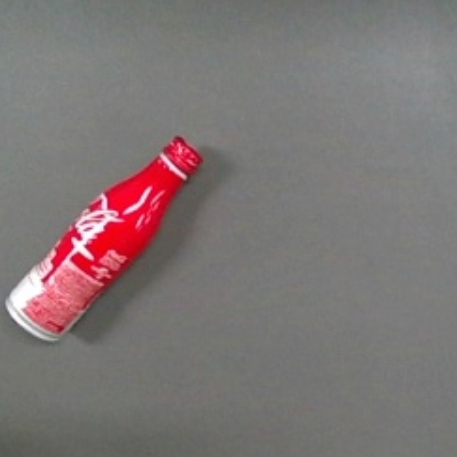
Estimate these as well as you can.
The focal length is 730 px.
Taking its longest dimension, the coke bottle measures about 191 millimeters.
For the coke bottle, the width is 51 millimeters.
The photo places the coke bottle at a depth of 537 millimeters.
